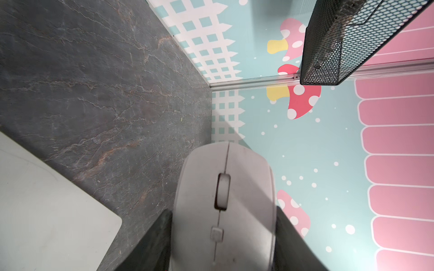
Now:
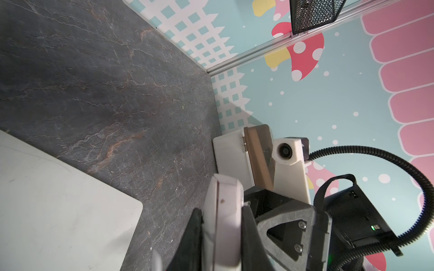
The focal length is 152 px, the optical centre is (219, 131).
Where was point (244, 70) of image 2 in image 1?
[245, 95]
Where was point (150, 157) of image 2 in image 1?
[140, 168]
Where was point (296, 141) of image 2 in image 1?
moved
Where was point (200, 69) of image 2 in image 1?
[204, 83]
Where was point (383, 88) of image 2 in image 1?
[362, 147]
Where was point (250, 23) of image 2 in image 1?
[261, 57]
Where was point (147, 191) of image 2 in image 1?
[129, 205]
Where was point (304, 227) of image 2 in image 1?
out of view
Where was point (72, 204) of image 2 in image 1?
[49, 217]
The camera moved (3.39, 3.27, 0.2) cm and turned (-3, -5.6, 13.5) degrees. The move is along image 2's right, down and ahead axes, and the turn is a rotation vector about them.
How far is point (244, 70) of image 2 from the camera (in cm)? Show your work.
Same point in image 1: (245, 95)
Lens distortion: small
Corrected for the turn = (245, 95) rotated by (3, 5.6, -13.5) degrees = (250, 79)
Disparity in y = 79 - 70 = 9 px, too small to triangulate
Estimated depth ≈ 74.0 cm
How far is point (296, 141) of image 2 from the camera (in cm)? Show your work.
Same point in image 1: it moved, so can't triangulate
Estimated depth ≈ 18.0 cm
